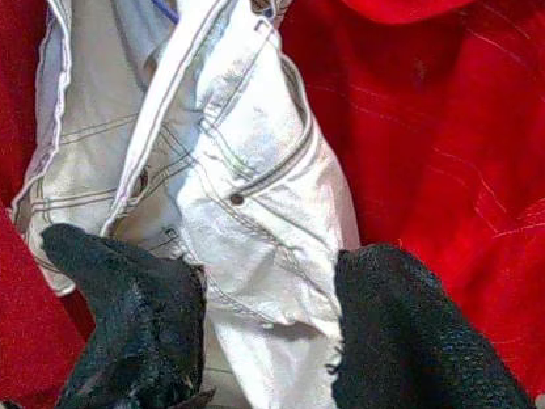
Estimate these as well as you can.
### distance from camera to pixel (284, 134)? A rough figure will do. Say it as you would aloud.
Eleven inches

### distance from camera to pixel (287, 407)? A rough figure will do. Say it as you would aloud.
Twenty inches

### distance from camera to pixel (151, 1)? A rough figure will do. Say it as you would aloud.
Sixteen inches

### distance from camera to pixel (376, 235)? A rough figure will do. Say it as you would aloud.
Seventeen inches

### distance from camera to pixel (410, 281)? A rough figure will do. Say it as you would aloud.
Three inches

### distance from camera to pixel (194, 105)? A rough figure will do. Say it as you would aloud.
Twelve inches

